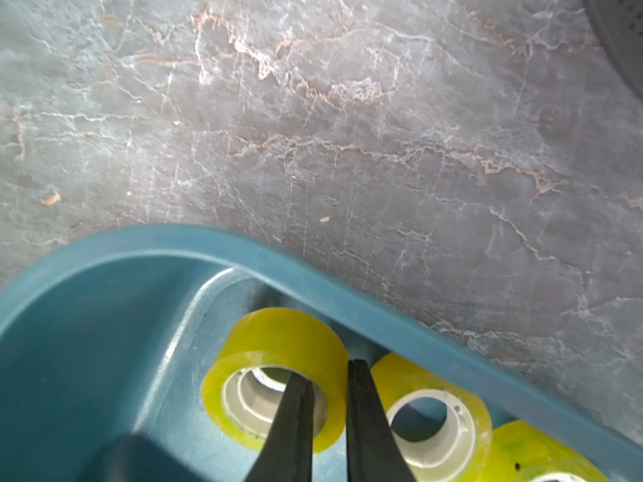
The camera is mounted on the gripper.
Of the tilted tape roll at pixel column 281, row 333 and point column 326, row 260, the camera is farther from point column 326, row 260.
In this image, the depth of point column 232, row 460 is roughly thirteen centimetres.
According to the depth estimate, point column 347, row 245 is twelve centimetres from the camera.
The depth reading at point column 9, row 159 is twelve centimetres.
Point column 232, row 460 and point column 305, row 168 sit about thirteen centimetres from each other.
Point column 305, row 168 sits twelve centimetres from the camera.
